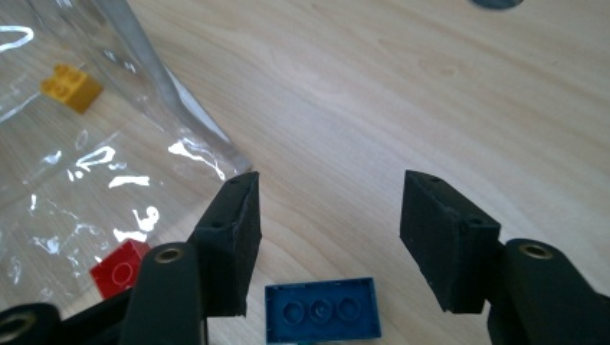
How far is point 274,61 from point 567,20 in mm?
236

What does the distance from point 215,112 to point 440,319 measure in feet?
0.708

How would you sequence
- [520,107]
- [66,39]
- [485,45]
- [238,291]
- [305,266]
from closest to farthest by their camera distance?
1. [238,291]
2. [305,266]
3. [520,107]
4. [485,45]
5. [66,39]

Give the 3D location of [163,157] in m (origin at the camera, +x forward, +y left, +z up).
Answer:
(0.245, 0.111, 0.012)

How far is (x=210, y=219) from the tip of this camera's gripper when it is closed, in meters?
0.049

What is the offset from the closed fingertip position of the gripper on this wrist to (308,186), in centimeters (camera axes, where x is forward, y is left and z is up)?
(10.8, 0.6, -0.3)

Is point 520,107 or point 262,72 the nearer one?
point 520,107

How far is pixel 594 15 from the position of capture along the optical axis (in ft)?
0.802

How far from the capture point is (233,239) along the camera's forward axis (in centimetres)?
7.1

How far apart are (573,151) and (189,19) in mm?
334

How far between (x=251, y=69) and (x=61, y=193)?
181 mm

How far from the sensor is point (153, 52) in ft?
0.416

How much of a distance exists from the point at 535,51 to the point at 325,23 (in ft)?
0.551

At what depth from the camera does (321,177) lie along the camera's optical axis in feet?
0.727

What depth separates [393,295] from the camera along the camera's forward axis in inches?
7.35

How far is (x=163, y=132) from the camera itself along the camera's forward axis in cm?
25.4

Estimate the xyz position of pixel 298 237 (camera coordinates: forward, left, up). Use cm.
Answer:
(20.7, 0.4, -4.3)

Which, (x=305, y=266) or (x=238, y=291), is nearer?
(x=238, y=291)

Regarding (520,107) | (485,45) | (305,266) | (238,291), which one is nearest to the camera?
(238,291)

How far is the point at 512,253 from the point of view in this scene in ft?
0.217

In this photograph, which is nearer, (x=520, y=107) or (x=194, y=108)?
(x=520, y=107)

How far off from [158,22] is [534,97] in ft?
1.095

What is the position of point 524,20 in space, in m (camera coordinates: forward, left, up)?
(0.251, -0.178, 0.123)

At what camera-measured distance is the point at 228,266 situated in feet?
0.236

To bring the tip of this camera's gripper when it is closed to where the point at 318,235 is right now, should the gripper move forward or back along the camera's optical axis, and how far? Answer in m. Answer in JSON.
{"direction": "forward", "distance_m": 0.094}

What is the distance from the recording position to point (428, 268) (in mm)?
87

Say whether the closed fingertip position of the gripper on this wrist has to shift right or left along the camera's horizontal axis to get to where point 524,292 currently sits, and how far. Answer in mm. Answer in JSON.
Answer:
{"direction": "right", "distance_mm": 32}
